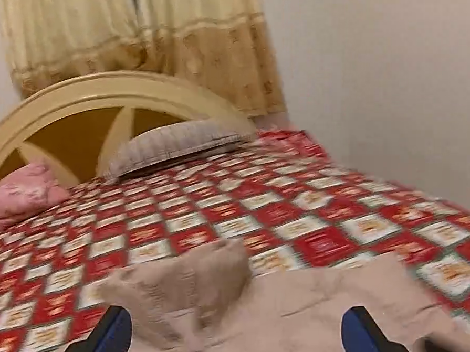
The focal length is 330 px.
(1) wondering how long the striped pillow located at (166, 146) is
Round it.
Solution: The real-world length of the striped pillow located at (166, 146) comes to approximately 52 cm.
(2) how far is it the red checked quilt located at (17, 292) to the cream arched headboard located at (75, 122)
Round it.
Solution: From the red checked quilt located at (17, 292) to the cream arched headboard located at (75, 122) it is 112 cm.
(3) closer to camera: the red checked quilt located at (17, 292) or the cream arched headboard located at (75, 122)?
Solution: From the camera's viewpoint, the closer of the red checked quilt located at (17, 292) and the cream arched headboard located at (75, 122) is the red checked quilt.
